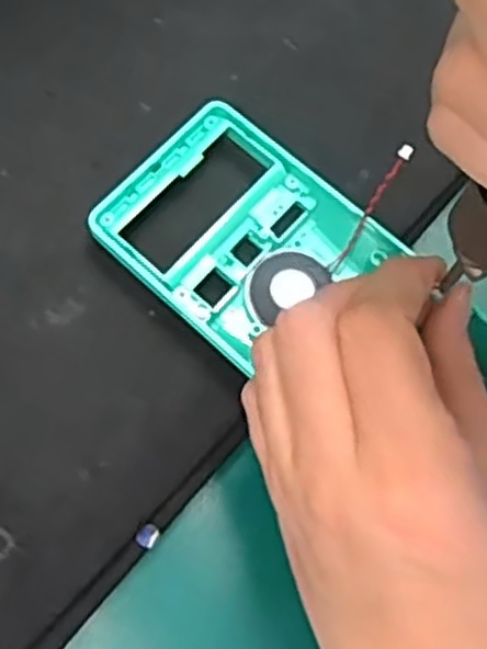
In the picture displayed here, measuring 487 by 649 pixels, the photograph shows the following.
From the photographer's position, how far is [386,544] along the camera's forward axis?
225mm

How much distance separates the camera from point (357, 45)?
38.5 centimetres

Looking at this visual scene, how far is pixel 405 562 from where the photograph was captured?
8.96 inches

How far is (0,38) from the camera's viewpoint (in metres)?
0.362

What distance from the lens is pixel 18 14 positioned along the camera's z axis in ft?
1.199

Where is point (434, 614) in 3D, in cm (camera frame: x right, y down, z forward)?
(4.8, 7.2, 23.4)

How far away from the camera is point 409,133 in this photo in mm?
377

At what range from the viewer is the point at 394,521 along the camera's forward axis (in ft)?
0.728

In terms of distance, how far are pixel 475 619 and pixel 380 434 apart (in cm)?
5.4

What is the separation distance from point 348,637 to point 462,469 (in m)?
0.063

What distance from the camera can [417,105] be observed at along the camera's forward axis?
37.7cm

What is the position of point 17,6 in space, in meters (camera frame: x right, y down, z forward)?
(-0.108, -0.151, 0.367)

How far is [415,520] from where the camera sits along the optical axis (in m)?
0.221

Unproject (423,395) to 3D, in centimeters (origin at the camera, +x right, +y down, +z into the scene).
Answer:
(4.6, 1.7, 22.8)
